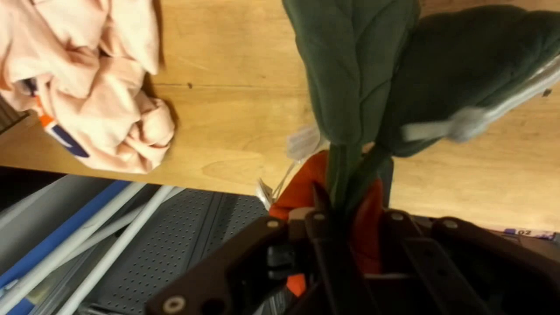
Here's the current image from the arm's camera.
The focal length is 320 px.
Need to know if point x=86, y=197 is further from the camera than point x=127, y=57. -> Yes.
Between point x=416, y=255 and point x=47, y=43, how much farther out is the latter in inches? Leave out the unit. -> 6.3
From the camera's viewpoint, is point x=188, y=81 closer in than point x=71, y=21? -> No.
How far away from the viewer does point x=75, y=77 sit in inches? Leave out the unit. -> 10.6
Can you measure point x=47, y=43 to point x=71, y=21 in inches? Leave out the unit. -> 1.0
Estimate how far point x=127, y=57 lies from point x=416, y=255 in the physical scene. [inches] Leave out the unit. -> 11.9
